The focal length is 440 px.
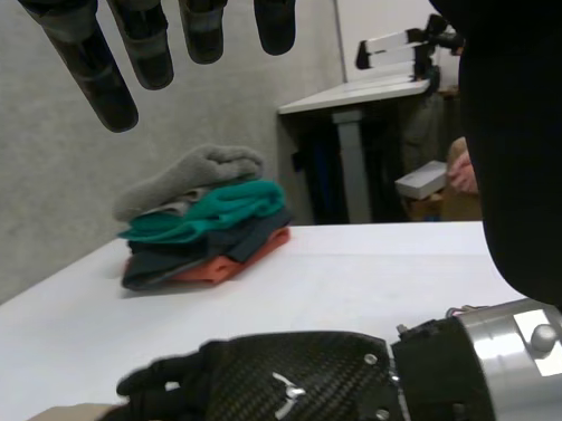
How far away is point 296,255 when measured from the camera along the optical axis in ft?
2.287

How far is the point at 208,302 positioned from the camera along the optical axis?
1.966 feet

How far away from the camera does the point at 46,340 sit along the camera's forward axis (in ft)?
1.921

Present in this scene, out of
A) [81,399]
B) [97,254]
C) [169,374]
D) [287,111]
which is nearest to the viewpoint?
[169,374]

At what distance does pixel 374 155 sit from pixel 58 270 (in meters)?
1.352

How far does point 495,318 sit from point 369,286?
34.7 cm

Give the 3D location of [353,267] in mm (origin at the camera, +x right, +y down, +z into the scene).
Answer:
(103, 81, 617)

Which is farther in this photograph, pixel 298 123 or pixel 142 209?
pixel 298 123

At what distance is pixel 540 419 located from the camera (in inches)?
7.48

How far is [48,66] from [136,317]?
55.6 centimetres

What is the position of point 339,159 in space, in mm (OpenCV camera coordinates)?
(265, -233, 2006)

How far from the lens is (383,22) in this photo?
7.745 feet

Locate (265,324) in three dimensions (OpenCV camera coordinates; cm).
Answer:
(-1.9, 13.6, 52.0)

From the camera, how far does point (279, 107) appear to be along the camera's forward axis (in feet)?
6.001

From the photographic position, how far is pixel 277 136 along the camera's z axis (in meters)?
1.807

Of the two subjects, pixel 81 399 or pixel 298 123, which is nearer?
pixel 81 399

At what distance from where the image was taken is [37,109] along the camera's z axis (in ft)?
2.728

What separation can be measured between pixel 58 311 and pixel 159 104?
25.23 inches

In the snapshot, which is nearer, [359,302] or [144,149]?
[359,302]

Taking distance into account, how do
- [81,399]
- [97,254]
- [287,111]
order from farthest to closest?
[287,111] > [97,254] > [81,399]

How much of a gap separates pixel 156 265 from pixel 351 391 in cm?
47.8

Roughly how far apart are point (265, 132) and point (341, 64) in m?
1.144

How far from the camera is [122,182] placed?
1.018 m
